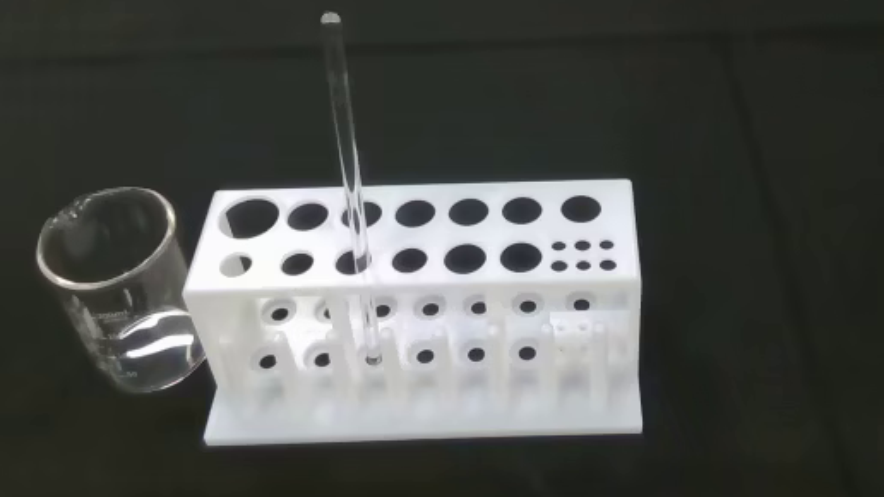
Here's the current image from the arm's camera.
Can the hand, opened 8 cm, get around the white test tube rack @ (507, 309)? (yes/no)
No.
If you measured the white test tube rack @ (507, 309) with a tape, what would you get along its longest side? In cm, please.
Roughly 22.5 cm.
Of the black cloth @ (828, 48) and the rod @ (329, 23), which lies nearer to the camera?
The rod.
